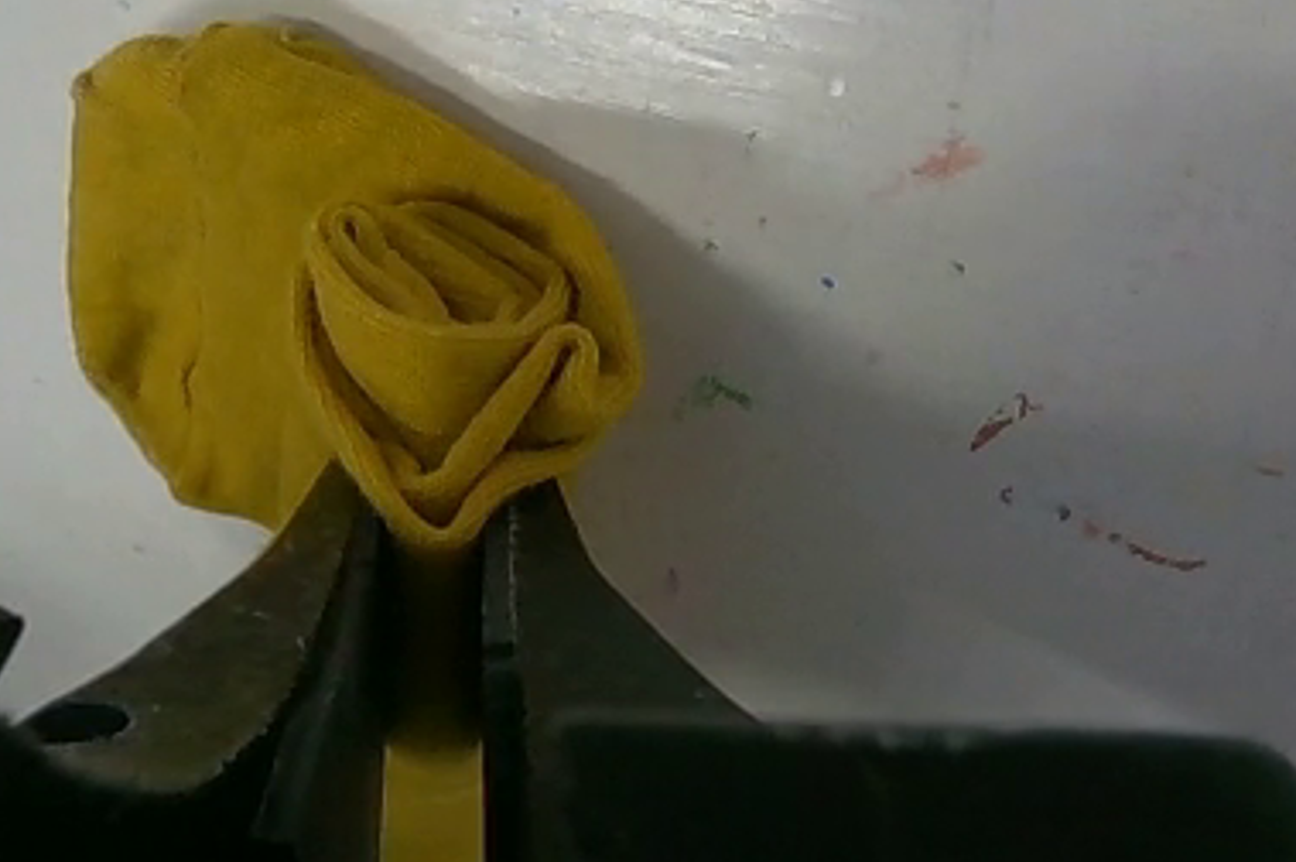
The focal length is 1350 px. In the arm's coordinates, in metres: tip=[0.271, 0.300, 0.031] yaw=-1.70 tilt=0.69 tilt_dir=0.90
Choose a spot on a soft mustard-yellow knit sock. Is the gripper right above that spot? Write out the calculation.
Soft mustard-yellow knit sock: at (312, 278)
Going straight down, the gripper lands at: (552, 387)
Offset right in the picture ≈ -0.018 m
Offset up in the picture ≈ 0.019 m
Picture right, in the arm's axes = (cos(yaw), sin(yaw)) = (cos(-1.70), sin(-1.70)) = (-0.129, -0.992)
Picture up, in the arm's axes = (-sin(yaw), cos(yaw)) = (0.992, -0.129)
Move = offset right · picture right + offset up · picture up = -0.018 · (-0.129, -0.992) + 0.019 · (0.992, -0.129) = (0.021, 0.015) m
Goal = tip + move = (0.271, 0.300) + (0.021, 0.015) = (0.292, 0.315) m
Length of the move = √(0.021² + 0.015²) = 0.026 m
Lined up (within 0.02 m)? 0.026 ≥ 0.02, so no
